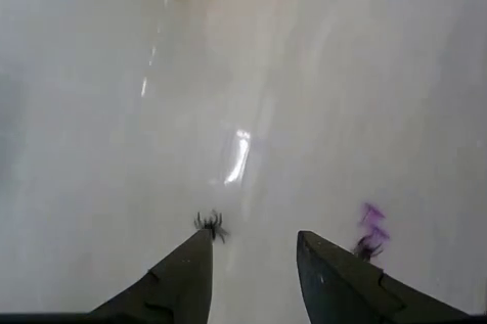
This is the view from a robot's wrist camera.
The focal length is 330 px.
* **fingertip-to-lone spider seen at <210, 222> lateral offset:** 25 millimetres to the left
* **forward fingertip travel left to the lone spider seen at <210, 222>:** 170 millimetres
